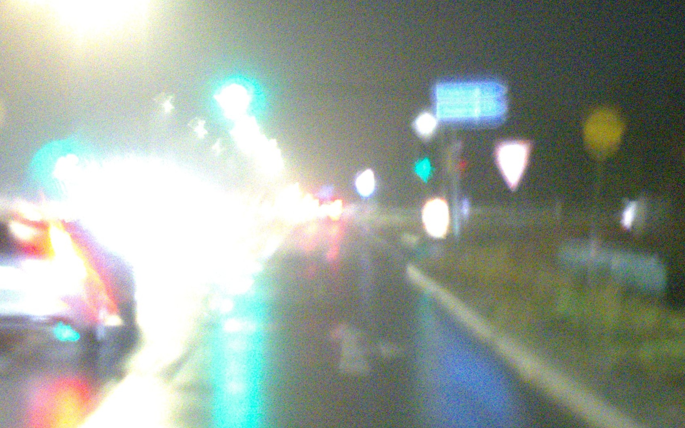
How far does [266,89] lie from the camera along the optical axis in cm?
5006

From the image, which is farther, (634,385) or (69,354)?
(69,354)

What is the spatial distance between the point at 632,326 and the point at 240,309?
22.6 feet

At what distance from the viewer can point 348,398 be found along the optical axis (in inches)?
420

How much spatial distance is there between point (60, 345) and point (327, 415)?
3.88 m

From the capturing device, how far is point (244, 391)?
11.2 m

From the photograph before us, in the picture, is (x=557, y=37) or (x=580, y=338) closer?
(x=580, y=338)

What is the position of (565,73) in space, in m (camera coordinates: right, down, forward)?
(7.80, -4.89, 48.19)

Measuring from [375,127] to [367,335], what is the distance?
110 feet

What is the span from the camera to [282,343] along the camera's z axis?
14986 millimetres

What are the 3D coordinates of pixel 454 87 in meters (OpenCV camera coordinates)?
(3.95, -4.44, 48.61)

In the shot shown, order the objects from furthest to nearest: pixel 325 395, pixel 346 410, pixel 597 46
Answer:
pixel 597 46 → pixel 325 395 → pixel 346 410

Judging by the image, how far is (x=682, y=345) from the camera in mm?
11946

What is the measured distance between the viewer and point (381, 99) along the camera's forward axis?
48826mm

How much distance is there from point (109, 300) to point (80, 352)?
0.58 metres

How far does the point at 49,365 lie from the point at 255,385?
195 centimetres

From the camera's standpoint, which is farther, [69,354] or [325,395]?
[69,354]

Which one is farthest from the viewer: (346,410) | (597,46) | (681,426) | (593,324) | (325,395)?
(597,46)

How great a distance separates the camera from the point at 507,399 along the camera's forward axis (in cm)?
4854

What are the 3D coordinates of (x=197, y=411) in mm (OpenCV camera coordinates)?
(-1071, 1452, 10181)

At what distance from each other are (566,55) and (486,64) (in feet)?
9.05

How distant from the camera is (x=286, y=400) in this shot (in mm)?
10554

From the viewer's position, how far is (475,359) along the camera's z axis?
4879cm
